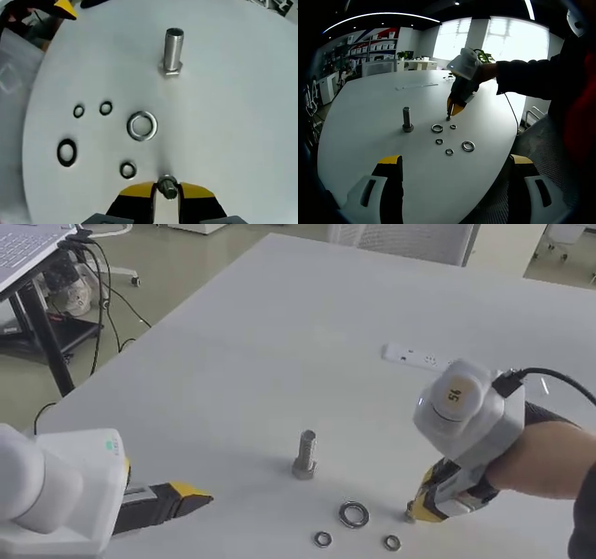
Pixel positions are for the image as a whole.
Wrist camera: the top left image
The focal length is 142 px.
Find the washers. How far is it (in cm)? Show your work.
Pixel: (141, 125)
Edge pixels: (139, 111), (144, 141)
Apparent span = √((144 − 139)² + (141 − 111)²) = 30 px
Real span ≈ 3.5 cm
Distance from the camera = focal length × real span ÷ apparent span = 142 × 3.5 ÷ 30 = 16.6 cm
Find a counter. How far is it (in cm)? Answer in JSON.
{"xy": [241, 92], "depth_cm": 17.7}
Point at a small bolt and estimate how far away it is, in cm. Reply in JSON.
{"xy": [168, 186], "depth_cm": 11.4}
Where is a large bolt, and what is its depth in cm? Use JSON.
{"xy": [173, 51], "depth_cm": 14.1}
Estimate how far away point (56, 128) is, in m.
0.158
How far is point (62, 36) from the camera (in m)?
0.222
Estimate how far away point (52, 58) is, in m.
0.200
